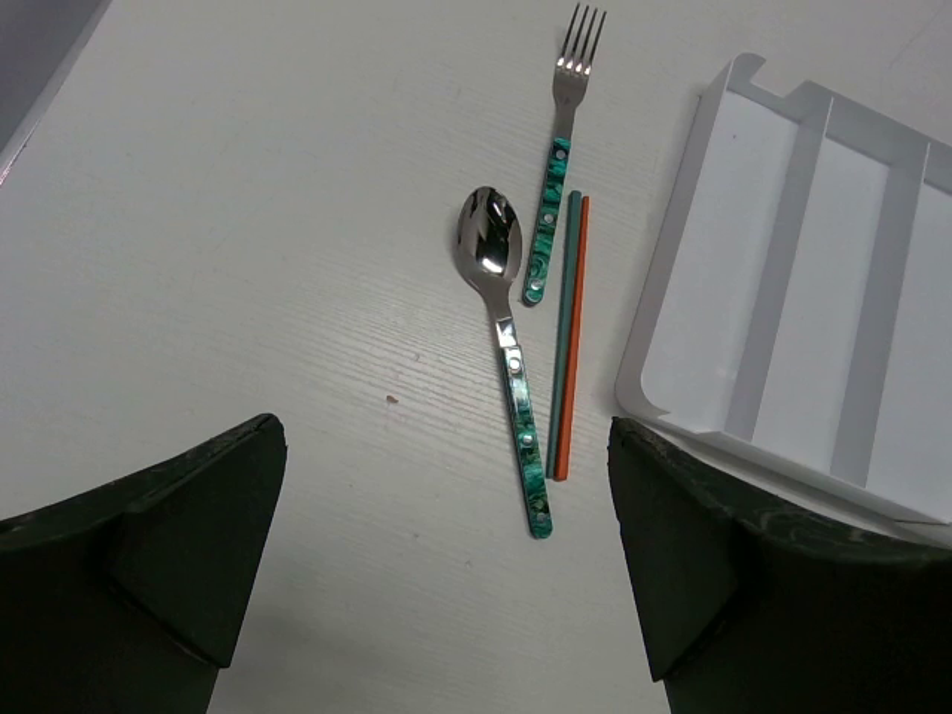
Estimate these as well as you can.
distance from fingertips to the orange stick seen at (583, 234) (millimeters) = 272
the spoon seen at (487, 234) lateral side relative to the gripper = right
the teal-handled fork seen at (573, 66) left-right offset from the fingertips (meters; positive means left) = -0.080
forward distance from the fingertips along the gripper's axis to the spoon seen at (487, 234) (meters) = 0.201
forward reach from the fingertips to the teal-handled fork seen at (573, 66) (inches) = 13.4
